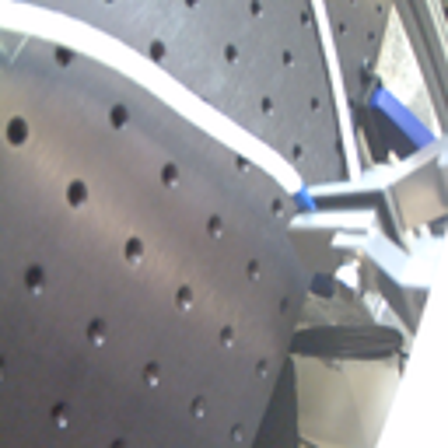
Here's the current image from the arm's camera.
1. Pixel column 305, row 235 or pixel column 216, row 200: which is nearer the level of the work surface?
Pixel column 216, row 200
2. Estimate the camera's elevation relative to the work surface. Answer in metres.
Approximately 0.119m
